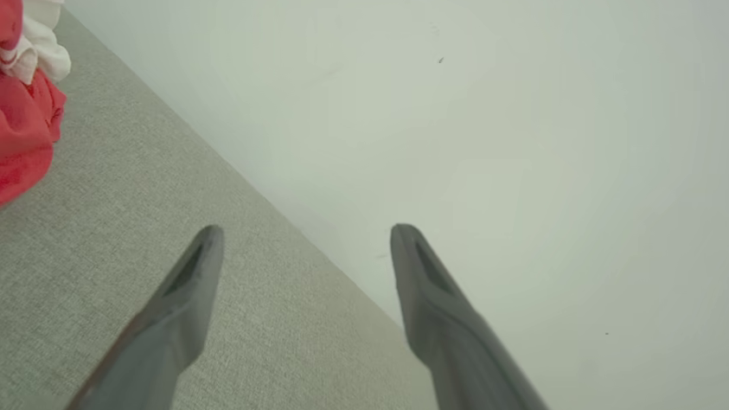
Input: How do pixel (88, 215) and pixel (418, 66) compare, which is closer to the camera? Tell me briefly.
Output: Depth-wise, of pixel (88, 215) and pixel (418, 66), the nearer is pixel (88, 215).
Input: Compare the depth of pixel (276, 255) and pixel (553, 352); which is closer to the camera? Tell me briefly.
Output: Weighing pixel (276, 255) against pixel (553, 352) for camera distance, the nearer is pixel (276, 255).
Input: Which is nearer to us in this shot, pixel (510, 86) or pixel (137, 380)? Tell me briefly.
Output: Of pixel (510, 86) and pixel (137, 380), the lower depth value goes to pixel (137, 380).
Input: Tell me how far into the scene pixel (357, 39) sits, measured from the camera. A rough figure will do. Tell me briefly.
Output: The distance between the lens and pixel (357, 39) is 22 inches.
